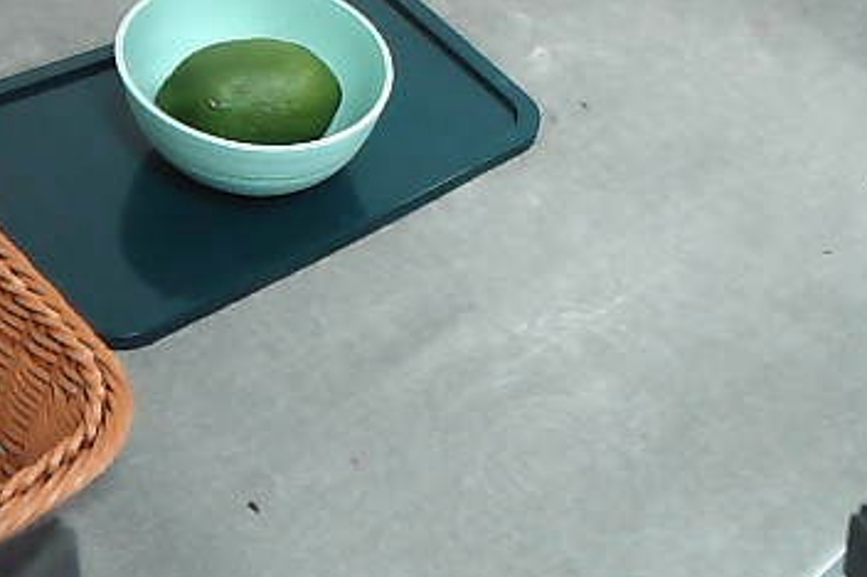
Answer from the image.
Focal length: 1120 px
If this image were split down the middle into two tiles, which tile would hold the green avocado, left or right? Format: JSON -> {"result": "left"}
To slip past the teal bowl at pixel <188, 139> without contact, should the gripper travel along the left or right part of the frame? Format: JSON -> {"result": "right"}
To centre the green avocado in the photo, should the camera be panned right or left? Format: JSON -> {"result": "left"}
